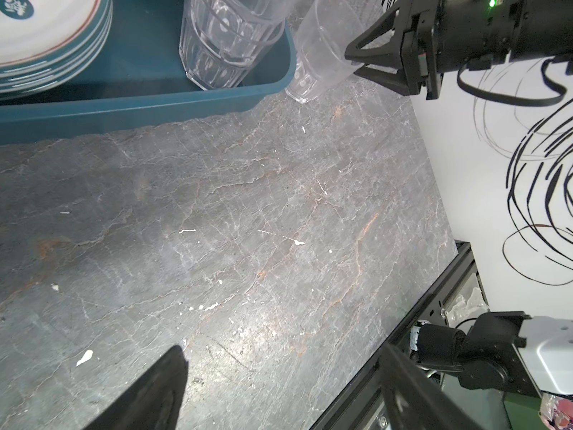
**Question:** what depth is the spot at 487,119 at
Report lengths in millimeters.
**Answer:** 493

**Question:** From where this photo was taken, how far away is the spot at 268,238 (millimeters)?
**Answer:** 282

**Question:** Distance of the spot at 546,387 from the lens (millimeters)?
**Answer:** 259

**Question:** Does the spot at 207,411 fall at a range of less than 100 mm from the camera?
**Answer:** No

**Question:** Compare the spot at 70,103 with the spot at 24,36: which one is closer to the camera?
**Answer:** spot at 70,103

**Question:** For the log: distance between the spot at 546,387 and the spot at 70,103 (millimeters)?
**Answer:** 484

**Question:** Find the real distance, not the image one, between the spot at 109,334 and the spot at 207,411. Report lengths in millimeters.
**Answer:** 110

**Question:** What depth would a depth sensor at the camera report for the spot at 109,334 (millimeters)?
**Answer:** 188

